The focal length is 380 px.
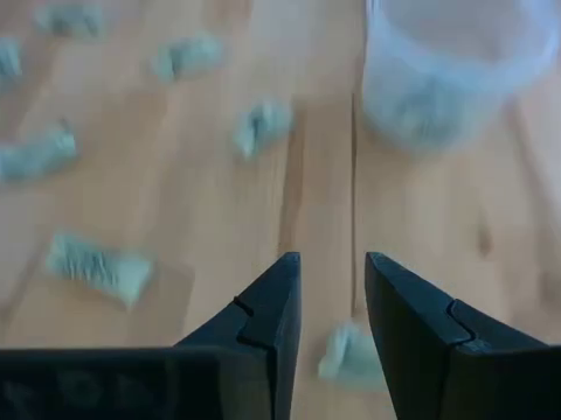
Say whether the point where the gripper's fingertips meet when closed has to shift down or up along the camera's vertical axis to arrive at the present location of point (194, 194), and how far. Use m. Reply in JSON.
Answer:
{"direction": "up", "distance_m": 0.027}

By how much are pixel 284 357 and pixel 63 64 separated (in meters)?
0.300

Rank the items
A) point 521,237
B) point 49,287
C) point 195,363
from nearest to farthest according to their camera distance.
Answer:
point 195,363 → point 49,287 → point 521,237

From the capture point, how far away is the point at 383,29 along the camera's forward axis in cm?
19.0

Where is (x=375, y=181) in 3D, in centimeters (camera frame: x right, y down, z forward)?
(6.2, -1.9, 24.6)

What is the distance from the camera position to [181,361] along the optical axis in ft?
0.119

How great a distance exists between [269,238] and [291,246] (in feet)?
0.046

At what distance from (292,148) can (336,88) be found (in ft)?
0.220

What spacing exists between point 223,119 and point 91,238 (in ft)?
0.371

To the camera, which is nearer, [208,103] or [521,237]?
[521,237]

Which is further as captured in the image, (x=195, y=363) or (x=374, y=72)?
(x=374, y=72)

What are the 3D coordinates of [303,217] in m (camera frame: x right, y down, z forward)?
(0.014, 0.005, 0.232)

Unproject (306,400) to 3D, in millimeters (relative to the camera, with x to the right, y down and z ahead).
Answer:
(13, 93, 184)

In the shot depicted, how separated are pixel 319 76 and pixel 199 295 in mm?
185

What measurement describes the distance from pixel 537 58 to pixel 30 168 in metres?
0.290

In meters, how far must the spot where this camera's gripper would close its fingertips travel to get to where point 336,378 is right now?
0.105

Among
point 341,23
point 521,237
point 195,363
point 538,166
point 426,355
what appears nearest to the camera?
point 195,363

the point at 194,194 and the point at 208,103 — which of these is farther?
the point at 208,103

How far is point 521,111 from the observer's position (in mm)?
280

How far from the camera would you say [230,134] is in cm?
26.1

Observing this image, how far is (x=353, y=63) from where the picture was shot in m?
0.299

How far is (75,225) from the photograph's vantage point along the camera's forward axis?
0.742ft

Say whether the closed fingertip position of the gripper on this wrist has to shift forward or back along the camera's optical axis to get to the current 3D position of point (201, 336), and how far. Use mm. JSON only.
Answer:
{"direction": "back", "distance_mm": 45}

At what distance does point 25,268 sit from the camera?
8.39 inches

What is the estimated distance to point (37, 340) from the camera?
0.196m

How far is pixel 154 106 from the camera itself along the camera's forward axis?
271 millimetres

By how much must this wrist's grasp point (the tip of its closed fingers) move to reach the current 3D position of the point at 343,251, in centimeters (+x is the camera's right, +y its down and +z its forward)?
(1.9, 0.7, 11.3)
